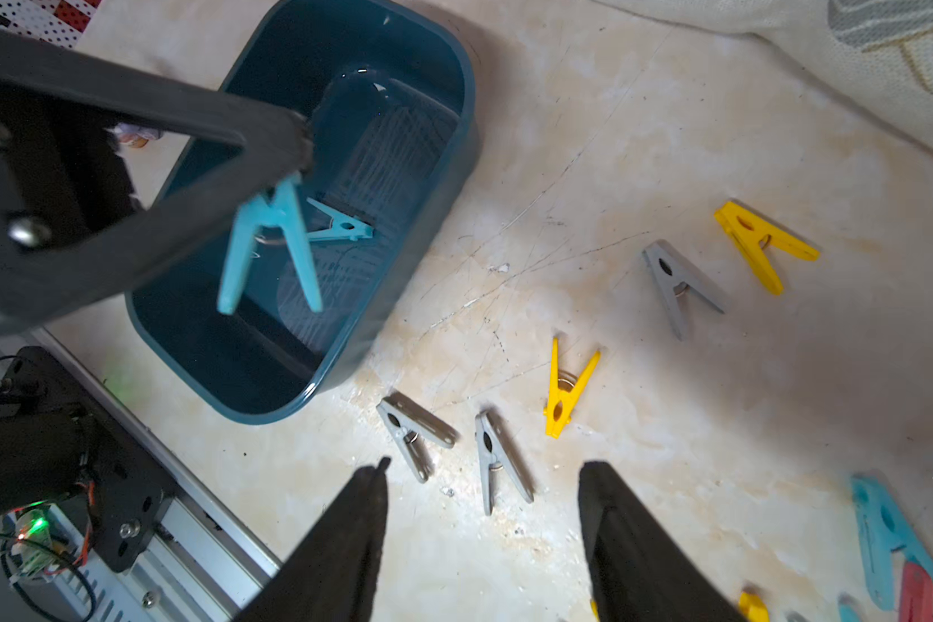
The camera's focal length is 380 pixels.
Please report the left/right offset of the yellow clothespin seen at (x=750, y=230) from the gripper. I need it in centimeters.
15.6 to the right
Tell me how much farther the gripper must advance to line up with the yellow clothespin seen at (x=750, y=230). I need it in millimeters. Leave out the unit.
153
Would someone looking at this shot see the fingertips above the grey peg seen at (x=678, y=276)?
no
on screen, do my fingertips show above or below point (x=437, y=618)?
above
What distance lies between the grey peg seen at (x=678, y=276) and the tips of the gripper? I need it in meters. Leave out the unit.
0.184
